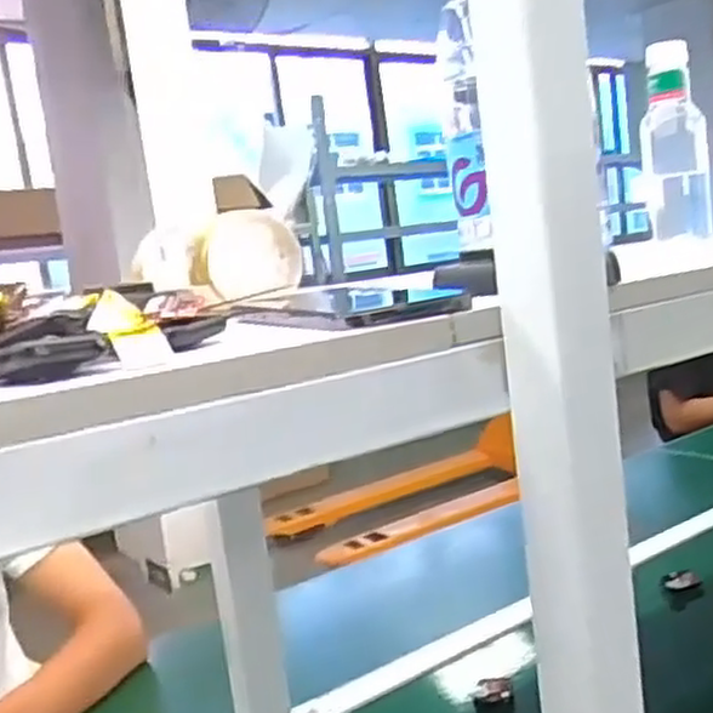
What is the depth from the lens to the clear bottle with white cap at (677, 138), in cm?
89.4
